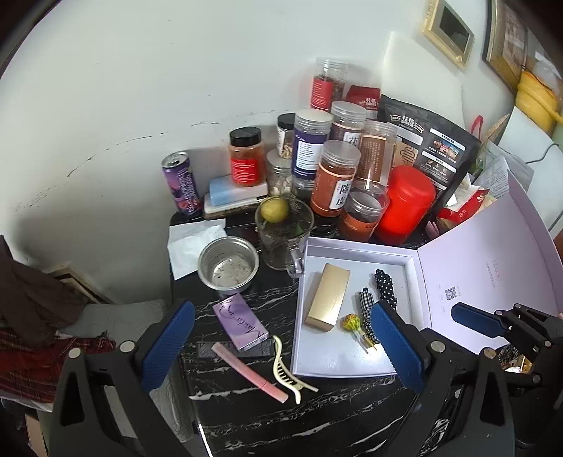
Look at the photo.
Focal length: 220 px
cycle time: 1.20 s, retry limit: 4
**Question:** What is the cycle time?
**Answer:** 1.20 s

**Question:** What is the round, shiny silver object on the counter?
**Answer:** A metal bowl

**Question:** The surface at column 185, row 184 is less than 60cm from camera, true?
**Answer:** Yes.

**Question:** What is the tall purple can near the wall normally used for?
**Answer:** Holding a drink

**Question:** Give me the range from the camera to the surface at column 174, row 315. [cm] Roughly is fine. Tell me briefly.
**Answer:** I'd say 9cm.

**Question:** Of the two, the surface at column 260, row 154 and the black marble table near column 317, row 415, which one is farther back? Tell me briefly.
**Answer:** The surface at column 260, row 154 is the farther one.

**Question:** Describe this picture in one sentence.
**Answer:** Robot grippers with blue pads reach over a dark marbled counter holding an open white box with a few small items in it, a metal bowl, and a cluster of jars against a white wall.

**Question:** Would you say the surface at column 120, row 97 or the surface at column 156, row 274 is farther from the camera? Tell me briefly.
**Answer:** That would be the surface at column 156, row 274.

